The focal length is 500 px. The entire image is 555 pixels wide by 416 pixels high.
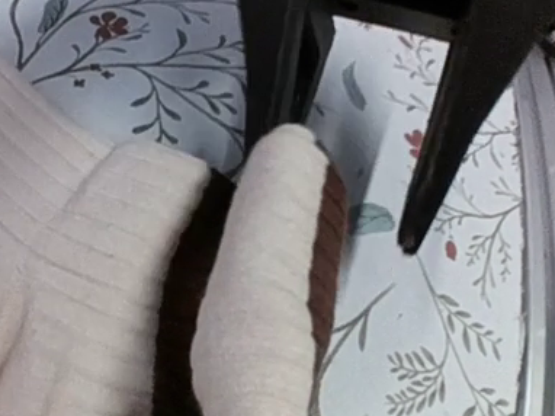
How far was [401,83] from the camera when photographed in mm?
220

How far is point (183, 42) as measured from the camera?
0.173 metres

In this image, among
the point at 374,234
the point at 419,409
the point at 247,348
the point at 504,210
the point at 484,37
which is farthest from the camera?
the point at 504,210

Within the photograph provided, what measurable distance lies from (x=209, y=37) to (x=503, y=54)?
11.6 centimetres

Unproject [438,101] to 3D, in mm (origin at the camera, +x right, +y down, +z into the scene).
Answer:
(38, -25, 112)

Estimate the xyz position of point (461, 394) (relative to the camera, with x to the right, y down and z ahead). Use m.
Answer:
(0.056, 0.057, 0.137)

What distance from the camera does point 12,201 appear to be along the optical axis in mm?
109

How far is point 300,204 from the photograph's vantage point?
0.329ft

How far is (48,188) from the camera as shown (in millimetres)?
115

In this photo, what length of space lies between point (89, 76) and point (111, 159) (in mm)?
38

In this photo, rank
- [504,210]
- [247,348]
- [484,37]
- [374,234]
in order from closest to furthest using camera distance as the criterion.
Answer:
[247,348] → [484,37] → [374,234] → [504,210]

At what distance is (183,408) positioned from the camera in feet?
0.312

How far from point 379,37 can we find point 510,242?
120 millimetres

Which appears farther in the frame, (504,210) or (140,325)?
(504,210)

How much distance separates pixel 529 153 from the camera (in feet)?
0.781

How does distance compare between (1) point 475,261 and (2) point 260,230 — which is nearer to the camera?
(2) point 260,230

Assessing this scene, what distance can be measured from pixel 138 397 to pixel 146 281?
27 mm

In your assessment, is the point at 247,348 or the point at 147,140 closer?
the point at 247,348

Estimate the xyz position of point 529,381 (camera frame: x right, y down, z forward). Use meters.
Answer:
(0.087, 0.061, 0.151)

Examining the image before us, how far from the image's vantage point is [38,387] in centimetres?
8.7

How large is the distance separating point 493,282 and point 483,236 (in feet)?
0.068

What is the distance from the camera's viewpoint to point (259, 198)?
0.099 metres

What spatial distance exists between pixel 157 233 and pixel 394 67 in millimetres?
156
